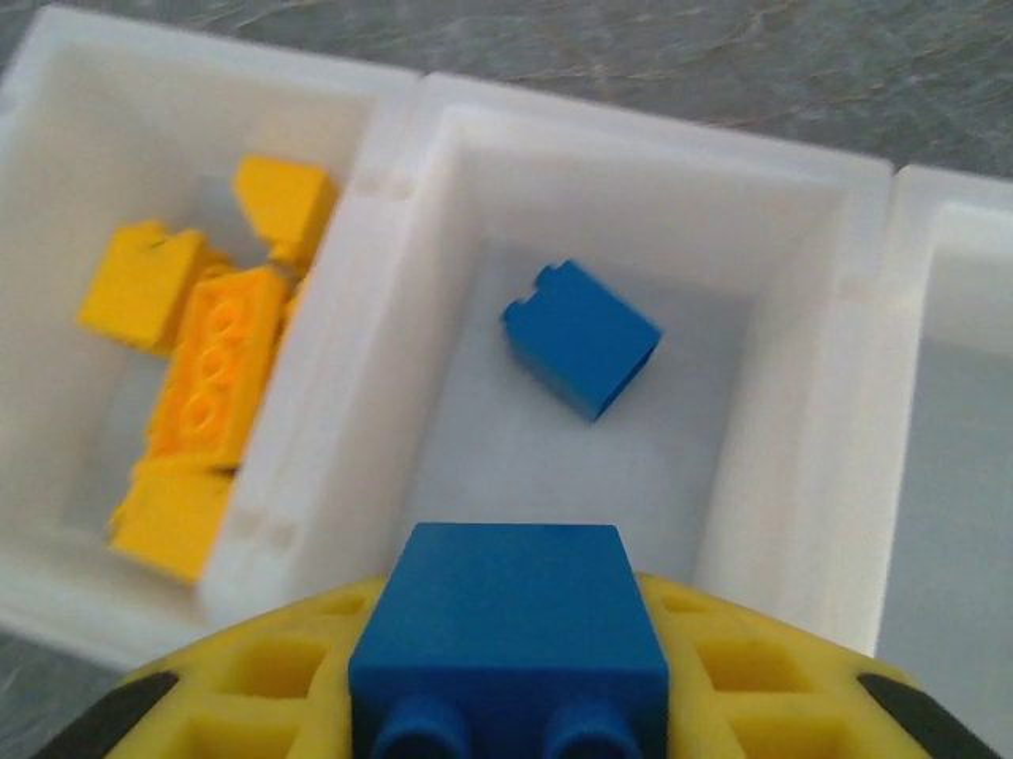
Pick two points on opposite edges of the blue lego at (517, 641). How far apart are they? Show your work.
True size ≈ 3.2 cm
Edges: (358, 641), (659, 641)
Size in pixels = 659 − 358 = 301 px
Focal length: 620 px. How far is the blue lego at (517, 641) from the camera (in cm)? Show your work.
Distance from the camera = focal length × true size ÷ size in pixels = 620 × 3.2 ÷ 301 = 6.6 cm
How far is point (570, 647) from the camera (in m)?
0.066
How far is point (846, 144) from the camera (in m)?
0.236
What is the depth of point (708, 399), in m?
0.214
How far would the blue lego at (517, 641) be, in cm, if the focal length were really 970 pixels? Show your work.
Distance from the camera = focal length × true size ÷ size in pixels = 970 × 3.2 ÷ 301 = 10.3 cm
